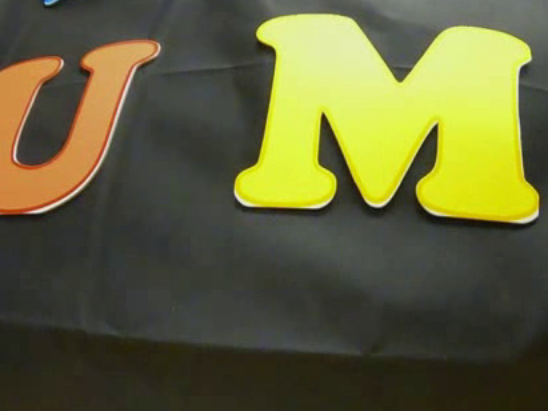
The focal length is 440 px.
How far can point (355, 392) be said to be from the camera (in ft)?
1.235

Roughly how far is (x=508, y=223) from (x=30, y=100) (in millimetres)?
628

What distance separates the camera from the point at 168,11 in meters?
0.535

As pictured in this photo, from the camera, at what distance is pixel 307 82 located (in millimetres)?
475

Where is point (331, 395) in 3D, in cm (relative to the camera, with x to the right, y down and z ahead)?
(5.3, 21.1, 37.8)

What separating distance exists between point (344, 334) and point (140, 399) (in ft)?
0.757

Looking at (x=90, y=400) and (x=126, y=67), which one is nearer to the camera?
(x=90, y=400)

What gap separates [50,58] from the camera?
52.9 centimetres

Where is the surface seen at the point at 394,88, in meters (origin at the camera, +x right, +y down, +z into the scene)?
(0.128, -0.158, 0.464)

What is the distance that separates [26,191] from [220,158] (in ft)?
0.814

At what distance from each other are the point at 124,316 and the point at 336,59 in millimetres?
397

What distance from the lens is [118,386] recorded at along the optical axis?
1.301ft

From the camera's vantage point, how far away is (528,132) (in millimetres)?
434

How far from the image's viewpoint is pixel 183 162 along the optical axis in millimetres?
463

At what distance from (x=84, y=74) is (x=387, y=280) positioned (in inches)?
19.12

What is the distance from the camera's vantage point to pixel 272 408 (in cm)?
38.0

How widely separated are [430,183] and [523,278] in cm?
15.4

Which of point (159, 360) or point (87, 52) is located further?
point (87, 52)

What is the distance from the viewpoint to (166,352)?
0.400 meters

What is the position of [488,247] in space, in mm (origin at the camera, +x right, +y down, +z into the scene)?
(224, 42, 407)
